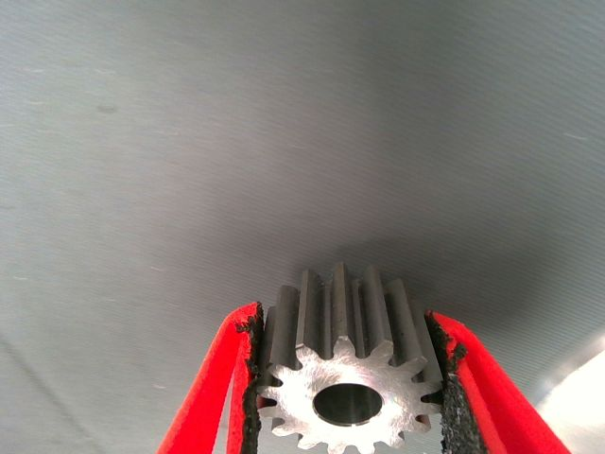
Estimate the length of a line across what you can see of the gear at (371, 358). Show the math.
Actual size: about 3.7 cm
Endpoints: (260, 358), (435, 358)
Size in pixels = 435 - 260 = 175 px
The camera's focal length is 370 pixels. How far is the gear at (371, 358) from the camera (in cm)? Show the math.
Distance = focal length * actual size / size in pixels = 370 * 3.7 / 175 = 7.8 cm
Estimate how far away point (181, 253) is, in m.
0.100
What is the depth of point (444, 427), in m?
0.077
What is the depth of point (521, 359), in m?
0.118
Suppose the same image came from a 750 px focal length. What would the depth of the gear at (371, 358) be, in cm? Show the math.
Distance = focal length * actual size / size in pixels = 750 * 3.7 / 175 = 15.9 cm
